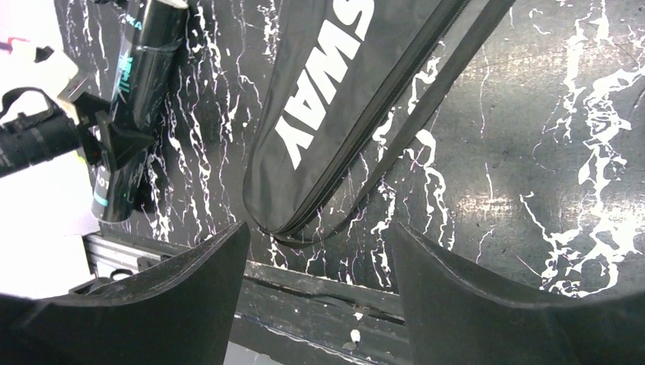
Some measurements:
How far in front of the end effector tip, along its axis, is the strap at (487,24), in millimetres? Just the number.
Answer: 196
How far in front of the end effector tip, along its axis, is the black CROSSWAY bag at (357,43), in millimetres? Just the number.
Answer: 241
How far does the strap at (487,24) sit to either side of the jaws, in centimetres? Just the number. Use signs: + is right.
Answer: 13.7
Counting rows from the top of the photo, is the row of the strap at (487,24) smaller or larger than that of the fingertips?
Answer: smaller
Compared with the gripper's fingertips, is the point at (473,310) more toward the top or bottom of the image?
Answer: bottom
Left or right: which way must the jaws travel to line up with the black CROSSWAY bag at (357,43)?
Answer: right
